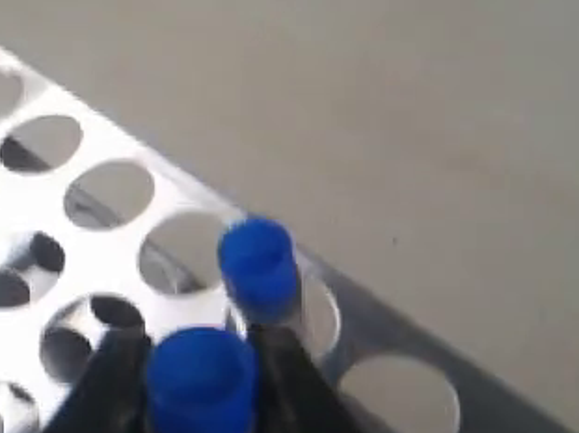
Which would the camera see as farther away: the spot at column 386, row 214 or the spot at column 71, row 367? the spot at column 386, row 214
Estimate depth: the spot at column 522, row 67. 13.9 in
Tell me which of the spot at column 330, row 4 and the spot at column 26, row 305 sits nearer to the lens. the spot at column 26, row 305
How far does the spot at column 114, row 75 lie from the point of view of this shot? 14.3 in
